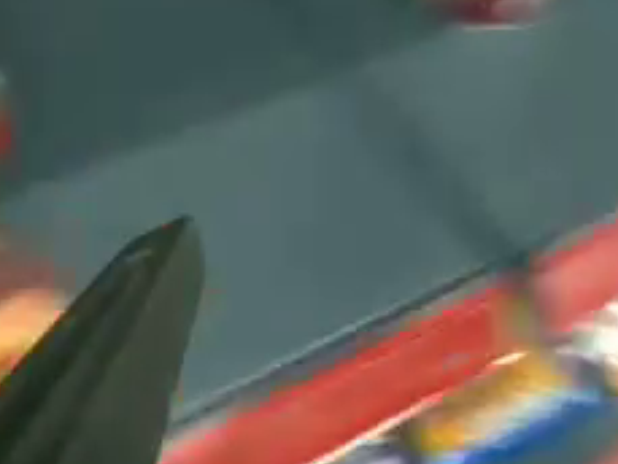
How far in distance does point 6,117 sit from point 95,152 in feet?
0.151

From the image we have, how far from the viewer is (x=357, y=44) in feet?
1.504

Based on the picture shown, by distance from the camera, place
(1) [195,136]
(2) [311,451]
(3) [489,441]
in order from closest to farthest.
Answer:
(2) [311,451] < (1) [195,136] < (3) [489,441]

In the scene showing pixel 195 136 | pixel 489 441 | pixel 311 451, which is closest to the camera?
pixel 311 451

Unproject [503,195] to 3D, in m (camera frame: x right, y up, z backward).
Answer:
(0.087, 0.016, -0.391)

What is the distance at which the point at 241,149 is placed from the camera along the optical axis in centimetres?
41.4

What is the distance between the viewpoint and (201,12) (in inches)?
18.70

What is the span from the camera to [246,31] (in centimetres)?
46.6

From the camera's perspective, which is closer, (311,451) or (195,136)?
(311,451)

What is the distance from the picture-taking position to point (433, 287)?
1.185 ft

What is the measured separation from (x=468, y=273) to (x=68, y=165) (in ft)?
0.586

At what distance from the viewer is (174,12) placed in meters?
0.475

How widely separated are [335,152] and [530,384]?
16.58 inches

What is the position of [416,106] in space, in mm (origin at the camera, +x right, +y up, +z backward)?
(52, 59, -429)

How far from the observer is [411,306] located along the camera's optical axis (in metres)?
0.356

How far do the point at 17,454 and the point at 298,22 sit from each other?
0.402 meters

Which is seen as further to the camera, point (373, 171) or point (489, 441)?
point (489, 441)

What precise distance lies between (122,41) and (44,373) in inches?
15.08

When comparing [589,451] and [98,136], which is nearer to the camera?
[98,136]

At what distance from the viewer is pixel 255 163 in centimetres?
41.0

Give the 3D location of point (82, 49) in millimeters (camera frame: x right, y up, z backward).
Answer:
(-104, 85, -458)

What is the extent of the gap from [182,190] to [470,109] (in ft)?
0.457

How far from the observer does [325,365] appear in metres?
0.341
